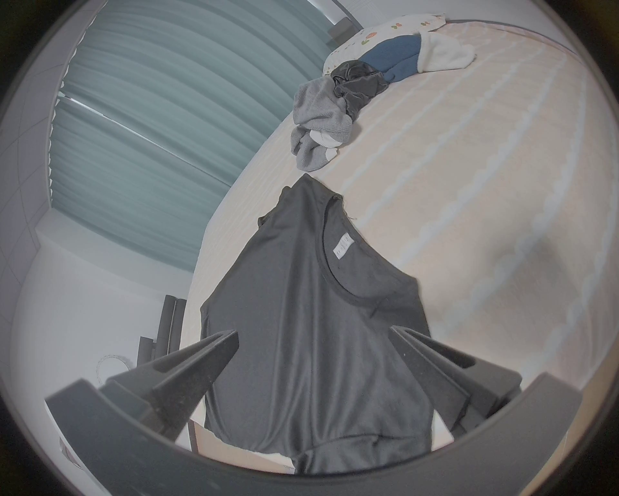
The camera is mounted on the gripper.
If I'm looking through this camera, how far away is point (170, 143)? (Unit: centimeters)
105 centimetres

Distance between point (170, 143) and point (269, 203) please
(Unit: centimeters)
150 centimetres

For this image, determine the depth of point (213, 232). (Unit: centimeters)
97 centimetres

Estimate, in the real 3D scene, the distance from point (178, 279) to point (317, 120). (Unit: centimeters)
278 centimetres

